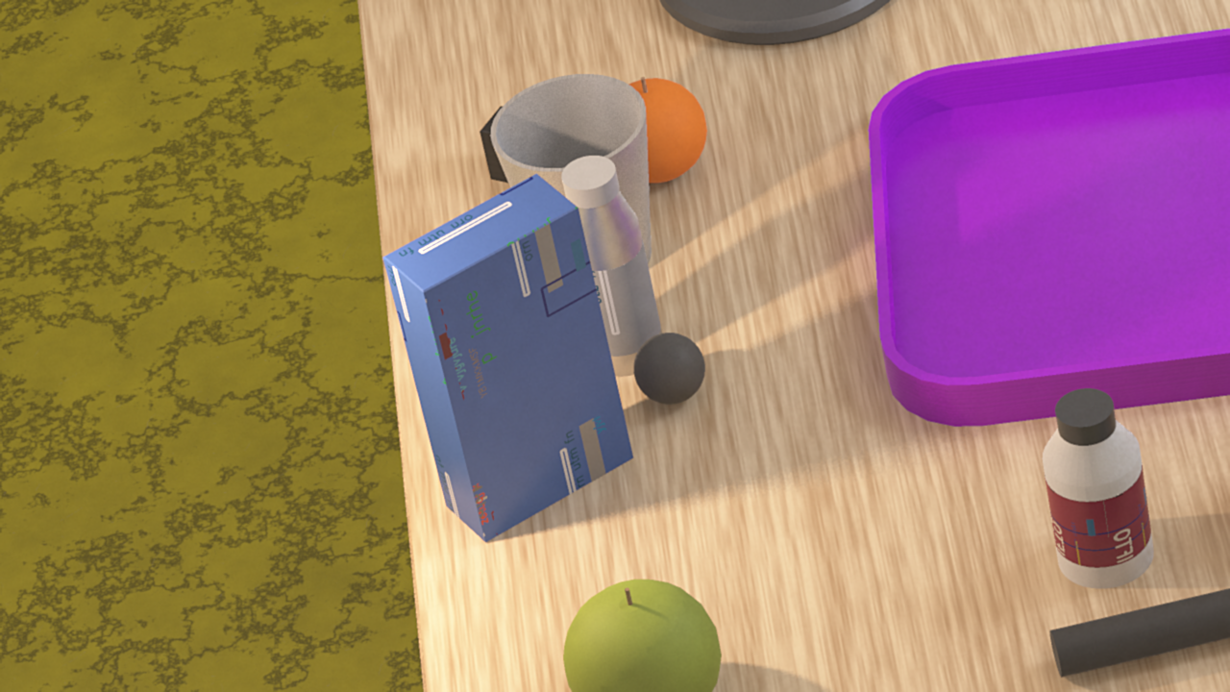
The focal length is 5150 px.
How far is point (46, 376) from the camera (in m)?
4.145
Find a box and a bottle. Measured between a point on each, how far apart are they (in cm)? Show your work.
Box: at (509, 357), depth ≈ 274.0 cm
Bottle: at (1096, 493), depth ≈ 264.5 cm
Gap across the image ≈ 31.1 cm
Depth gap = 274.0 − 264.5 = 9.5 cm
Distance = √(gap across the image² + depth gap²) = √(31.1² + 9.5²) = 32.5 cm
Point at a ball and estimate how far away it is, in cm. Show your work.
Position in the image: (669, 368)
Edge pixels: (644, 393), (694, 343)
Span in the image = √((694 − 644)² + (393 − 343)²) = 71 px
Real span ≈ 3.9 cm
Depth = focal length × real span / span in the image = 5150 × 3.9 / 71 = 282.9 cm
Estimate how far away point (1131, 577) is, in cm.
268.6
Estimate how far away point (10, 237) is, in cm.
429.4
